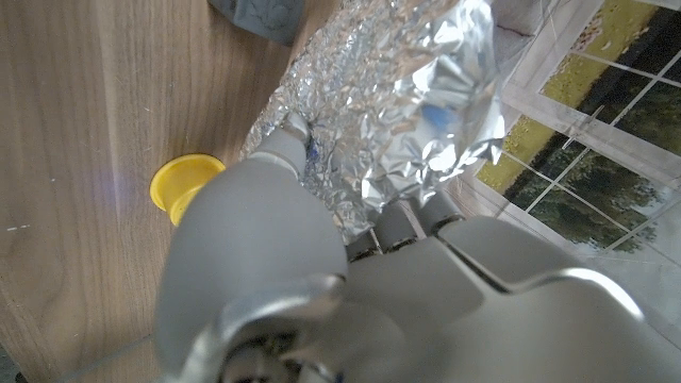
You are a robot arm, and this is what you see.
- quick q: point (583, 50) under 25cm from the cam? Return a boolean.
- False
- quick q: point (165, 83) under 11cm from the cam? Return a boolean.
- False
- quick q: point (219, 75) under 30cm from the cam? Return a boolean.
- True
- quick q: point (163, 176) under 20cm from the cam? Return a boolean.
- False
